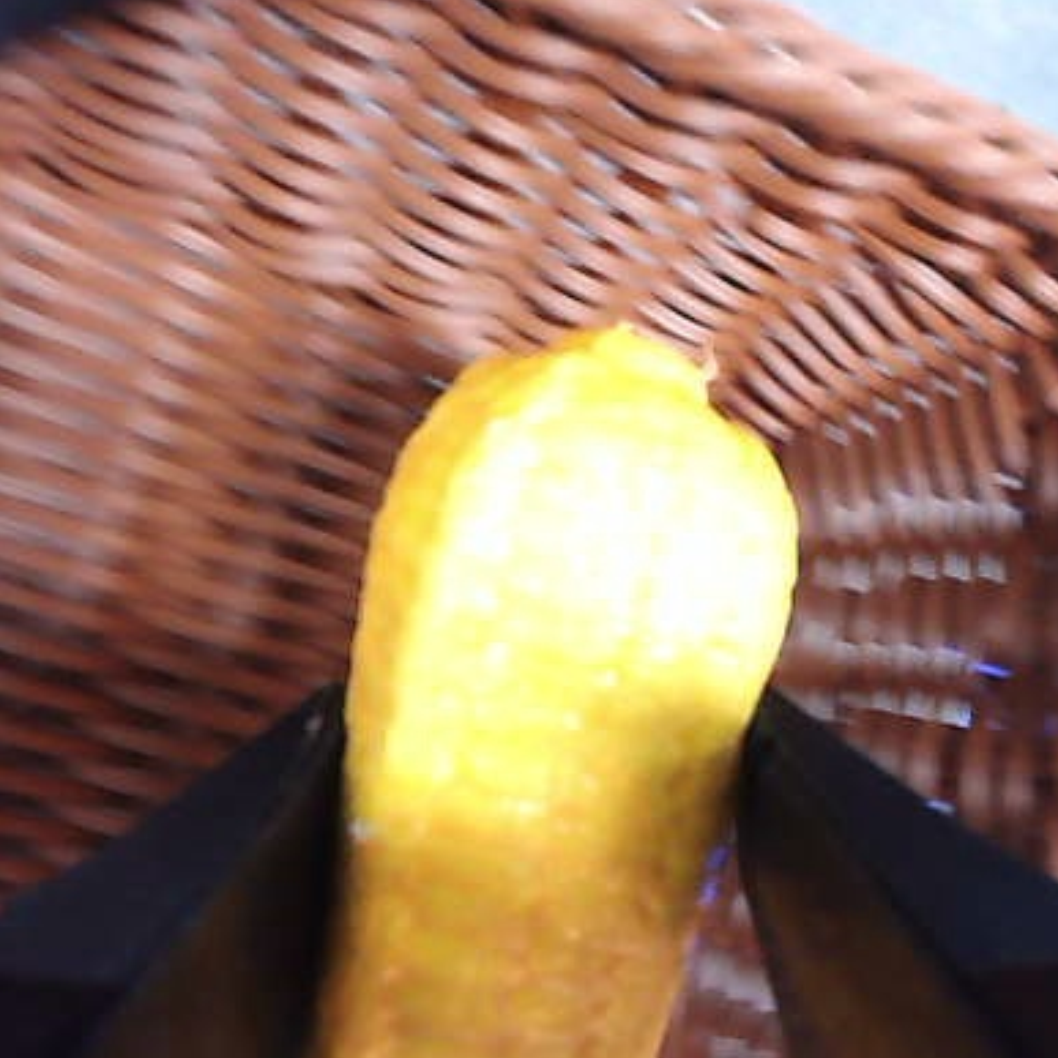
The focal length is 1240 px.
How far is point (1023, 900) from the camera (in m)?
0.087
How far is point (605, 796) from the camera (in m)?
0.119
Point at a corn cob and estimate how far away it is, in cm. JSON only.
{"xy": [561, 717], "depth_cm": 11.7}
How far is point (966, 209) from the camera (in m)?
0.188
